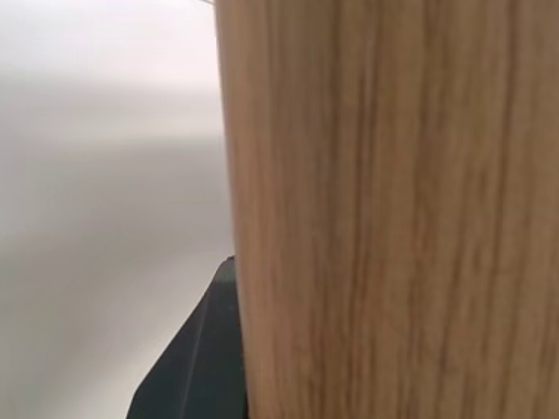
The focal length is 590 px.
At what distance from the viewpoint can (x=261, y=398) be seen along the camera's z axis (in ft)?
0.190

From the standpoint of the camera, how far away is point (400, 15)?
0.049 meters

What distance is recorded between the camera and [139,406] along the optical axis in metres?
0.065

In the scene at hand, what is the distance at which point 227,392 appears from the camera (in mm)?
65

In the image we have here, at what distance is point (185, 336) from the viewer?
2.89 inches
